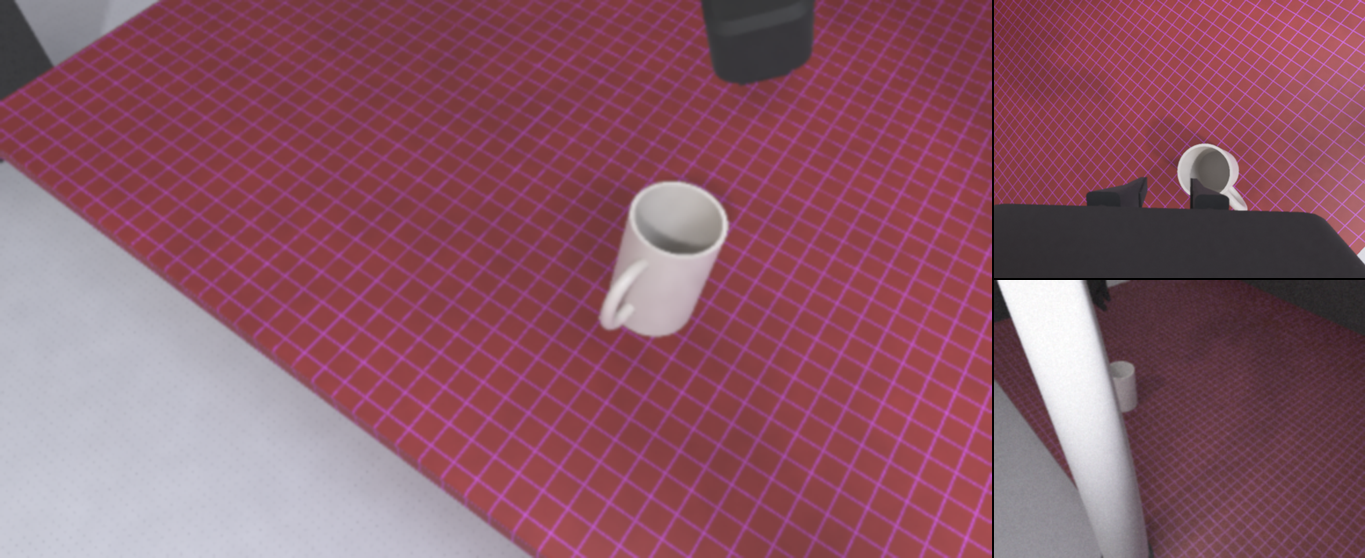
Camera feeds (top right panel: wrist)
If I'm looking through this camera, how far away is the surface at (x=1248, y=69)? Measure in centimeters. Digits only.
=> 39.5
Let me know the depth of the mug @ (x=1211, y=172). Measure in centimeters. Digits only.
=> 39.2
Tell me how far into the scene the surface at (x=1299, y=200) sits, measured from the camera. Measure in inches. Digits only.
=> 13.9
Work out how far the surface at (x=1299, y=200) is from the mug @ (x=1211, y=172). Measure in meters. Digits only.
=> 0.134
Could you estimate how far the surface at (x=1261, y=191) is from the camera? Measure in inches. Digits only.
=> 14.6
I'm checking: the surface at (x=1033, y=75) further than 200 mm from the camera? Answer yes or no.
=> Yes
